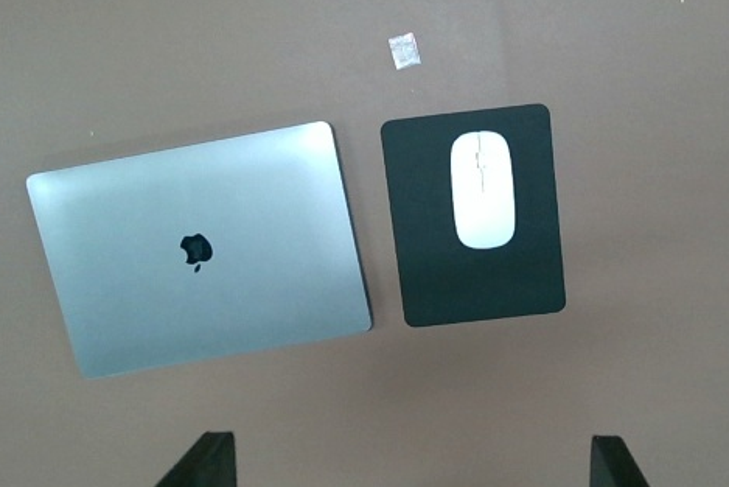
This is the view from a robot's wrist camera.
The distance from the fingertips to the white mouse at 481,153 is 43.8 centimetres.
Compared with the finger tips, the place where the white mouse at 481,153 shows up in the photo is higher.
